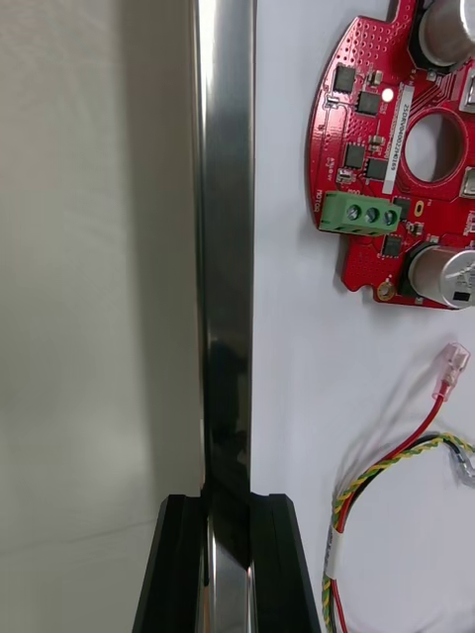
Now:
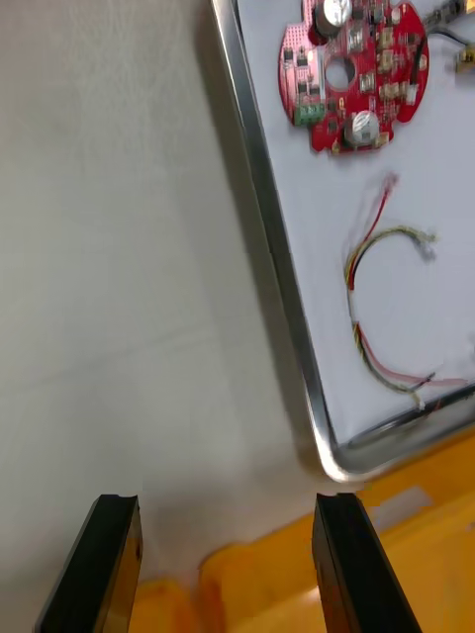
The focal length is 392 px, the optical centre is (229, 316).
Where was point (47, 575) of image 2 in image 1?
out of view
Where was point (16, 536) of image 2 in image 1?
out of view
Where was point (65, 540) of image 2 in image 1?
out of view
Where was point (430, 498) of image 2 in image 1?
out of view
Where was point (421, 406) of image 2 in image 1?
out of view
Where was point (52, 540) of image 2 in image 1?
out of view
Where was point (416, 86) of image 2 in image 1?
out of view
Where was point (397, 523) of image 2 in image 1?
out of view
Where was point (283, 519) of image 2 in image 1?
out of view
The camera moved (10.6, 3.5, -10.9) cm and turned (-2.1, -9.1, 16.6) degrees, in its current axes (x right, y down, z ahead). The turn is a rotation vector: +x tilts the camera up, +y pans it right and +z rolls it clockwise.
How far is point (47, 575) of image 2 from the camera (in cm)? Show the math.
Same point in image 1: out of view, so can't triangulate
Depth by eye ≈ 26.2 cm
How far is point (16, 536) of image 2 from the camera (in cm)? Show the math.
Same point in image 1: out of view, so can't triangulate
Depth by eye ≈ 25.2 cm
